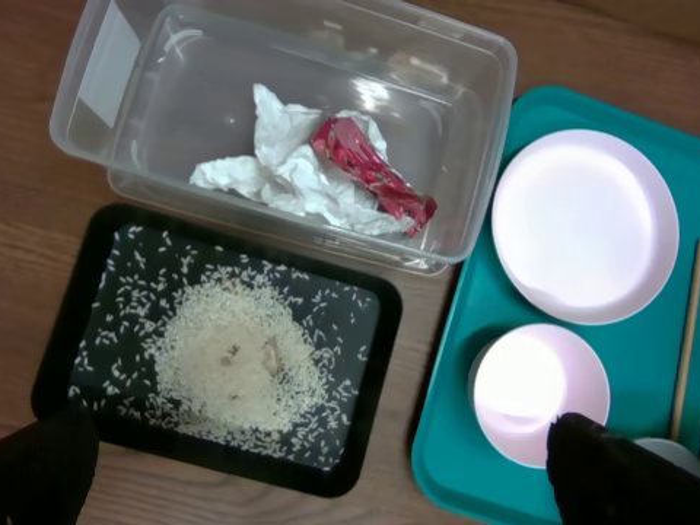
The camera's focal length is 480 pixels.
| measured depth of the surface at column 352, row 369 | 43 cm |
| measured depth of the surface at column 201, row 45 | 44 cm |
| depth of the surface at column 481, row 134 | 39 cm |
